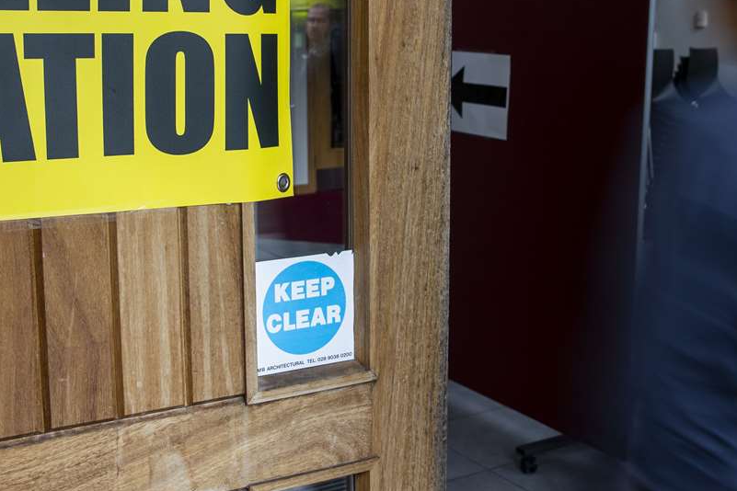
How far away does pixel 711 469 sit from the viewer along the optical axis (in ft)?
3.88

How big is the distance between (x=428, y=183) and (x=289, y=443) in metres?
0.39

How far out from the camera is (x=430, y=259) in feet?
4.69

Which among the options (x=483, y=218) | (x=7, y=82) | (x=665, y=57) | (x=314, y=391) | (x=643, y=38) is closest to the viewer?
(x=7, y=82)

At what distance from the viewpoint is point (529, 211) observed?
3.87 metres

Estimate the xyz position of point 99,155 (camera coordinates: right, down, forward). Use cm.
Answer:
(-31, -11, 121)

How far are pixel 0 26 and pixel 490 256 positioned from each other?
3.09 metres

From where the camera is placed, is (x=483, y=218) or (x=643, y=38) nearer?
(x=643, y=38)

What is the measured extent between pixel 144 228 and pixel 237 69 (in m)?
0.23

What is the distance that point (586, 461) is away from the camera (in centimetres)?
392

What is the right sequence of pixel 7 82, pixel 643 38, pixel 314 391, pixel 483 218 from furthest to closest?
pixel 483 218 → pixel 643 38 → pixel 314 391 → pixel 7 82

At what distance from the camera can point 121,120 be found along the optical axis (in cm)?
122

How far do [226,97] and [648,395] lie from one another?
637mm

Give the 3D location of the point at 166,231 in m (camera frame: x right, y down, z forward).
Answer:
(-0.25, -0.02, 1.26)

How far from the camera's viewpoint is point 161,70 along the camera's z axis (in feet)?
4.02

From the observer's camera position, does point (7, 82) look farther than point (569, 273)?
No

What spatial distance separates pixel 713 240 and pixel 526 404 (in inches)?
113

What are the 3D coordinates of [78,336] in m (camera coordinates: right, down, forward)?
(-0.34, 0.11, 1.24)

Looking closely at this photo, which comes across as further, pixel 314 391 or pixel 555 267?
pixel 555 267

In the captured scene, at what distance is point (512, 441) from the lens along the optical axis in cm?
406

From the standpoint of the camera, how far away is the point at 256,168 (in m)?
1.30

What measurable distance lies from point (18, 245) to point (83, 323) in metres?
0.12

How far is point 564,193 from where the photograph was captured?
374 cm
